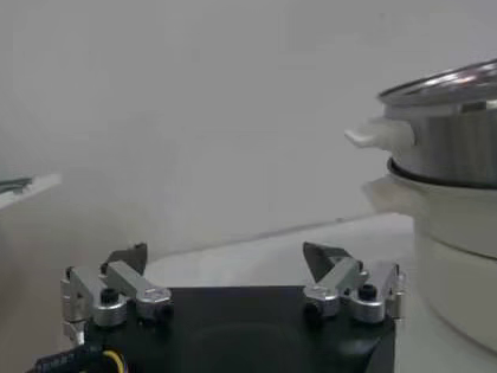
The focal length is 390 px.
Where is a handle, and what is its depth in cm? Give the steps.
Position in the image: (387, 134)
Opposite edges: (348, 129), (414, 138)
Size in pixels = √((414 − 348)² + (138 − 129)²) = 67 px
Actual size ≈ 6.1 cm
Distance = focal length × actual size ÷ size in pixels = 390 × 6.1 ÷ 67 = 35.5 cm
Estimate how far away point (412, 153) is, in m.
0.323
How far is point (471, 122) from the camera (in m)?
0.265
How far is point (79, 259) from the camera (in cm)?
80.5
